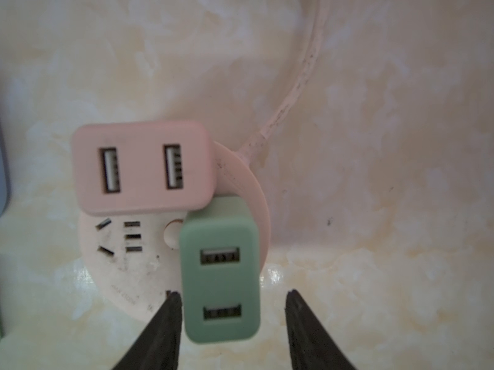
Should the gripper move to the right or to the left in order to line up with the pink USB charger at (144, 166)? left
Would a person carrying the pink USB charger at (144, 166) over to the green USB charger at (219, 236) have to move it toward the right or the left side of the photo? right
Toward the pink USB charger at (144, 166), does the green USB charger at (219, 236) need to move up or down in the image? up
